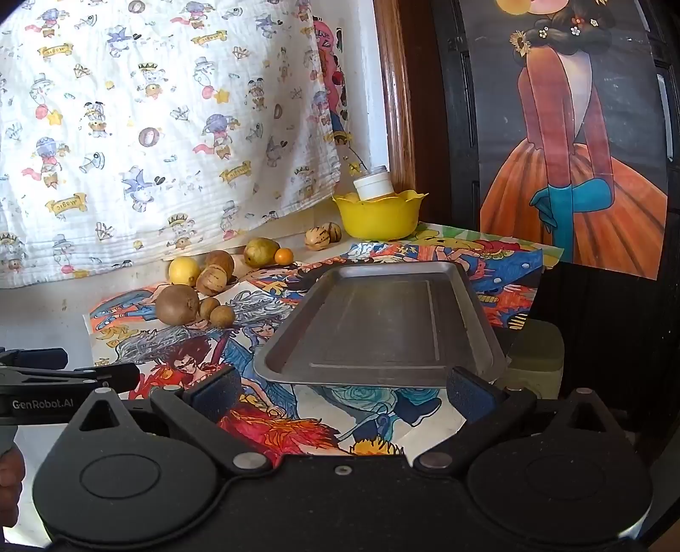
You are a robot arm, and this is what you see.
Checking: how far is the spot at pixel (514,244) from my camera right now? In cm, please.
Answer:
approximately 59.6 cm
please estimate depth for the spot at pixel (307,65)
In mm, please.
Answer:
approximately 588 mm
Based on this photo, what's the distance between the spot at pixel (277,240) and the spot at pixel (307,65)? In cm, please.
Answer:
approximately 42.0 cm
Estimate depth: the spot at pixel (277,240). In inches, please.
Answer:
approximately 26.4 in
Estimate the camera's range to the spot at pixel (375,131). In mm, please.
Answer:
approximately 785 mm
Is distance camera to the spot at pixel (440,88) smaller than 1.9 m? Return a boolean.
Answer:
true
